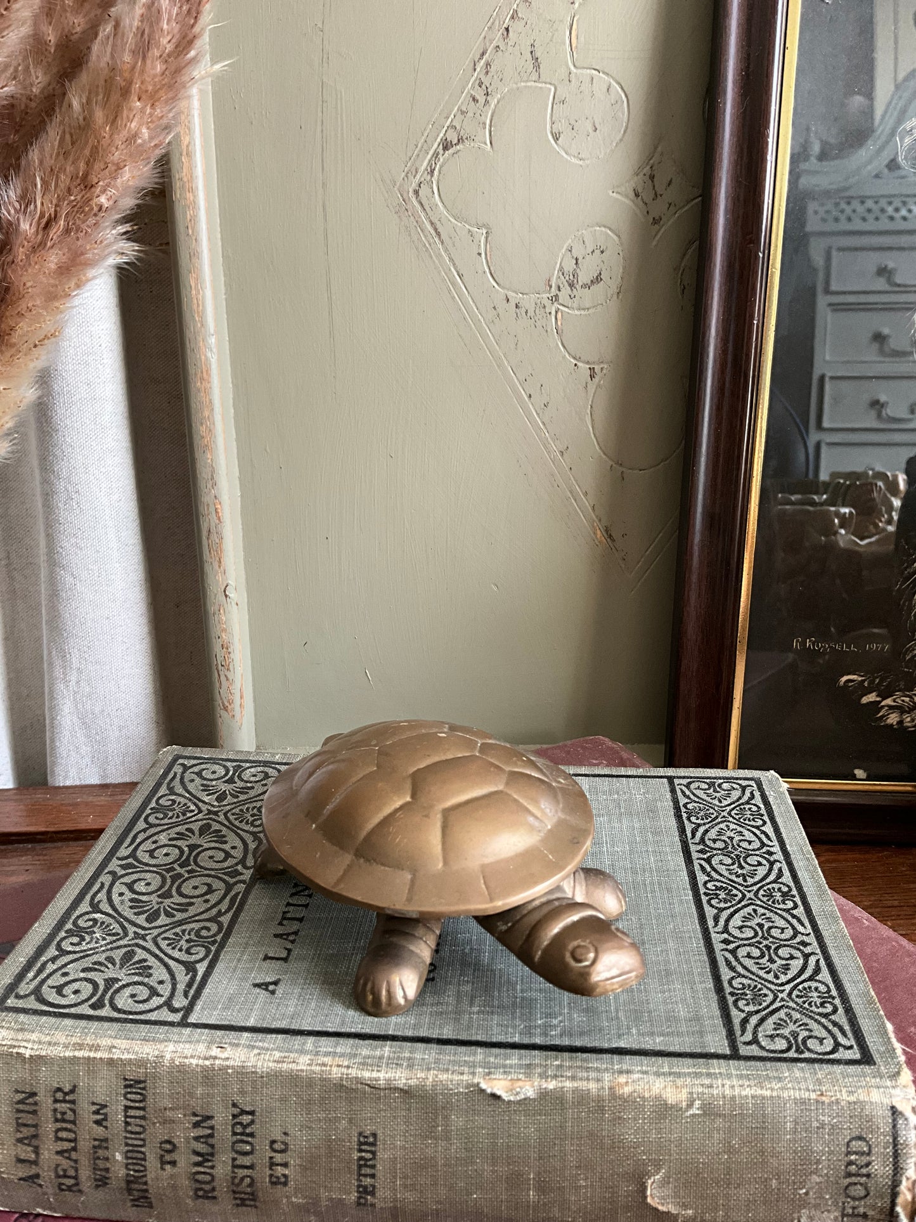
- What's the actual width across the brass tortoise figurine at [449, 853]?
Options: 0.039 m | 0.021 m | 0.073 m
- 0.073 m
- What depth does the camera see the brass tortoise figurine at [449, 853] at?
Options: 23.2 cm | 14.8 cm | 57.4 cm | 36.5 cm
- 36.5 cm
